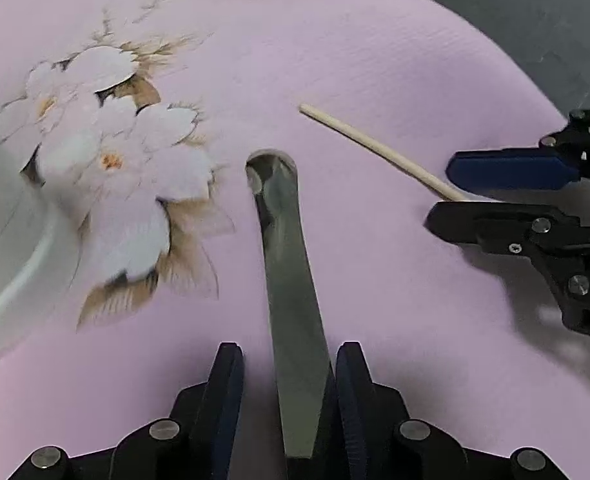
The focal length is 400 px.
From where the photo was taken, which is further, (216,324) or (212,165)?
(212,165)

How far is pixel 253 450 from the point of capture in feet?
0.36

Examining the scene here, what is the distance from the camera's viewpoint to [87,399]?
0.370 feet

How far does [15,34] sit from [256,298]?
287mm

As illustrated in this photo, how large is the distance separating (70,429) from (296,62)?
202mm

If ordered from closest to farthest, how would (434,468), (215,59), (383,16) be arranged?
(434,468) < (215,59) < (383,16)

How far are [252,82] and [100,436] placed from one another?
17.6 centimetres

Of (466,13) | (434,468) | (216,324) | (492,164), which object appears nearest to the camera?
(434,468)

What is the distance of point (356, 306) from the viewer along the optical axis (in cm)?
13.8

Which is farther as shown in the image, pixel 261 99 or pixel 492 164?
pixel 261 99

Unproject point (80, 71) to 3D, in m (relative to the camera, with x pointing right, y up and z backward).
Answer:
(-0.126, 0.101, -0.195)

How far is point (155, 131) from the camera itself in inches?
6.86

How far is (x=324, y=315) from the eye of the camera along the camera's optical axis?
13.5cm

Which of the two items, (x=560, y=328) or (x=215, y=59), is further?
(x=215, y=59)

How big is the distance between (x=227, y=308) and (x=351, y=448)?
70mm

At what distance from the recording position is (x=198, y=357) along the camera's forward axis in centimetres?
12.5

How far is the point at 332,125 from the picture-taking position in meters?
0.18

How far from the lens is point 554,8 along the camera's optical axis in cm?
51.2

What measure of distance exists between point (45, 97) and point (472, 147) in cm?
23.3

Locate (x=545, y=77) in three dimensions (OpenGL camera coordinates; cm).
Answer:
(48.8, 32.0, -61.3)

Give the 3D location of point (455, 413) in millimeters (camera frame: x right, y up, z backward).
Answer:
(55, -59, -118)

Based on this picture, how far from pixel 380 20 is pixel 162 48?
0.14 meters

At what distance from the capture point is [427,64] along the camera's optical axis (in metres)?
0.21
